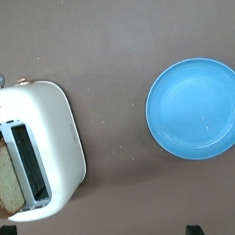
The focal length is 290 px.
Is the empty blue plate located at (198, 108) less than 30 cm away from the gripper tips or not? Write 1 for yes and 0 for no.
0
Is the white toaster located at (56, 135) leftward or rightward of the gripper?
left
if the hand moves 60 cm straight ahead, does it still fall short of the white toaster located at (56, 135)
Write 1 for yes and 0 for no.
0
